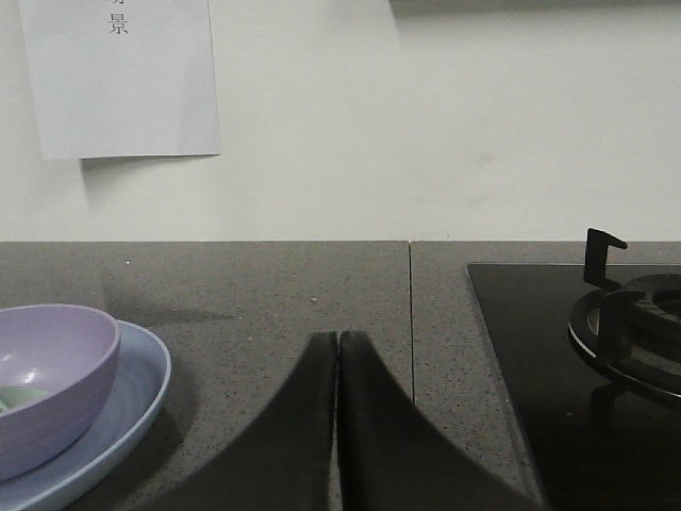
Seen from the camera, the surface at x=510, y=238 lies at a depth of 25.4 inches.
Between the surface at x=430, y=141 and the surface at x=149, y=346, the object deeper in the scene is the surface at x=430, y=141.
The surface at x=450, y=320 and the surface at x=149, y=346 are 8.9 inches apart.
